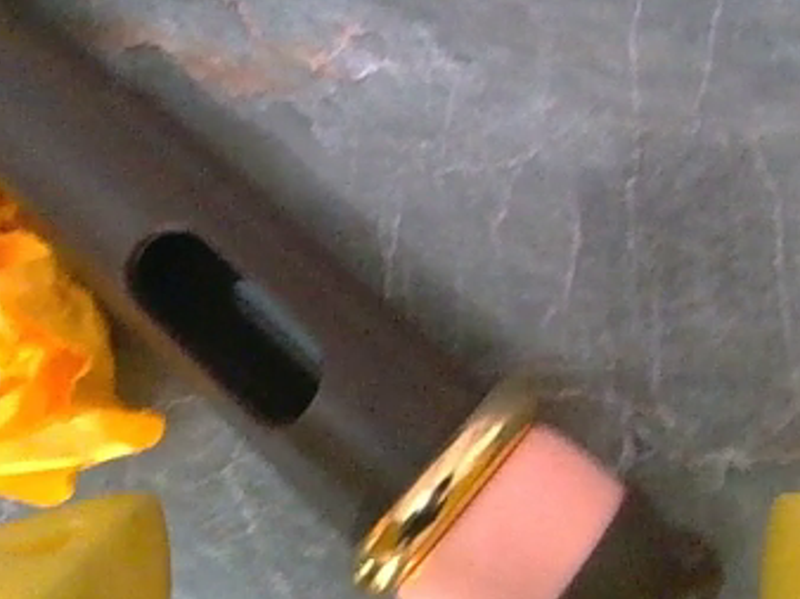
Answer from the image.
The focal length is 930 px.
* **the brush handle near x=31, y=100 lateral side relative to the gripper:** Left.
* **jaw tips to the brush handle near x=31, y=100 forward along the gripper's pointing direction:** 0.04 m.
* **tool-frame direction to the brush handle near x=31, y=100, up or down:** Up.
